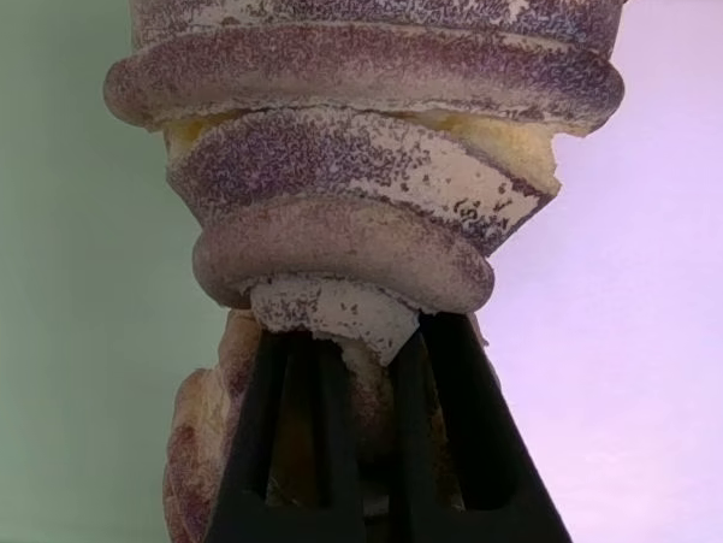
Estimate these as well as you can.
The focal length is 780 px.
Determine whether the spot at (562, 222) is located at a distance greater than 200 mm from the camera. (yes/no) Yes.
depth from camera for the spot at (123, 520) 28.8 cm or so.
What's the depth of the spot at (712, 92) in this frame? 28.5 cm from the camera.
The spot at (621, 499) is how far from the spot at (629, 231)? Best guess: 9.9 cm.
